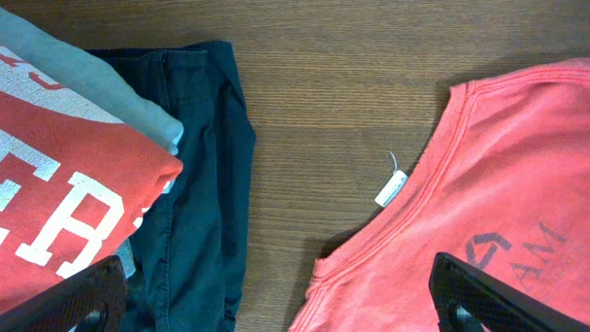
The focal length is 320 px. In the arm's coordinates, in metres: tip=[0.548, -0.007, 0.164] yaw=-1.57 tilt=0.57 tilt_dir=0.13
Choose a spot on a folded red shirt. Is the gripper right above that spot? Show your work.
Folded red shirt: pixel (57, 198)
Where the gripper would land: (295, 223)
Offset right in the image ≈ -0.123 m
Offset up in the image ≈ 0.020 m
Image right, in the arm's axes = (cos(yaw), sin(yaw)) = (cos(-1.57), sin(-1.57)) = (0.001, -1.000)
Image up, in the arm's axes = (-sin(yaw), cos(yaw)) = (1.000, 0.001)
Move = offset right · image right + offset up · image up = -0.123 · (0.001, -1.000) + 0.020 · (1.000, 0.001) = (0.020, 0.123) m
Goal = tip + move = (0.548, -0.007) + (0.020, 0.123) = (0.568, 0.116) m
Length of the move = √(0.020² + 0.123²) = 0.125 m
Lined up (within 0.02 m)? 0.125 ≥ 0.02, so no
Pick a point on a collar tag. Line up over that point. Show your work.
Collar tag: pixel (391, 189)
Where the gripper would land: (295, 223)
Offset right in the image ≈ 0.079 m
Offset up in the image ≈ 0.029 m
Image right, in the arm's axes = (cos(yaw), sin(yaw)) = (cos(-1.57), sin(-1.57)) = (0.001, -1.000)
Image up, in the arm's axes = (-sin(yaw), cos(yaw)) = (1.000, 0.001)
Move = offset right · image right + offset up · image up = 0.079 · (0.001, -1.000) + 0.029 · (1.000, 0.001) = (0.029, -0.079) m
Goal = tip + move = (0.548, -0.007) + (0.029, -0.079) = (0.577, -0.086) m
Length of the move = √(0.029² + (-0.079)²) = 0.084 m
Lined up before moving (within 0.02 m)? 0.084 ≥ 0.02, so no
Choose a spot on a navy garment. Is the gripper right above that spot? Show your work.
Navy garment: pixel (203, 169)
Where the gripper would land: (295, 223)
Offset right in the image ≈ -0.070 m
Offset up in the image ≈ 0.042 m
Image right, in the arm's axes = (cos(yaw), sin(yaw)) = (cos(-1.57), sin(-1.57)) = (0.001, -1.000)
Image up, in the arm's axes = (-sin(yaw), cos(yaw)) = (1.000, 0.001)
Move = offset right · image right + offset up · image up = -0.070 · (0.001, -1.000) + 0.042 · (1.000, 0.001) = (0.042, 0.070) m
Goal = tip + move = (0.548, -0.007) + (0.042, 0.070) = (0.590, 0.063) m
Length of the move = √(0.042² + 0.070²) = 0.082 m
Lined up (within 0.02 m)? 0.082 ≥ 0.02, so no
